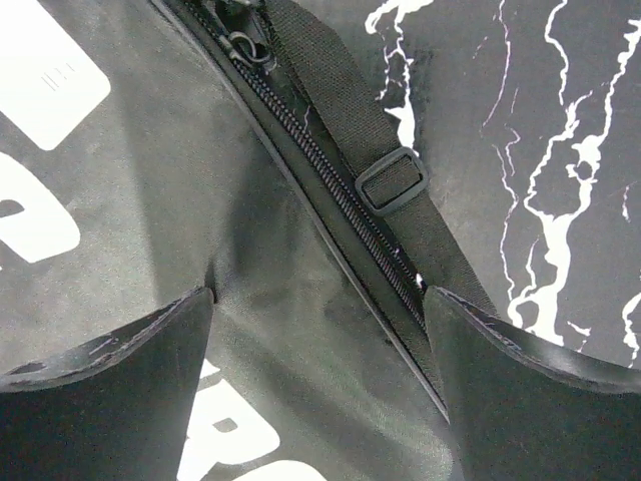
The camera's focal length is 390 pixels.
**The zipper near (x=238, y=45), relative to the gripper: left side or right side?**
Pretty sure it's left.

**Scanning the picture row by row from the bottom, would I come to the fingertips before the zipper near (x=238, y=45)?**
Yes.

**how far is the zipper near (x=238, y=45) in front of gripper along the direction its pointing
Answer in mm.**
About 36 mm, forward only.

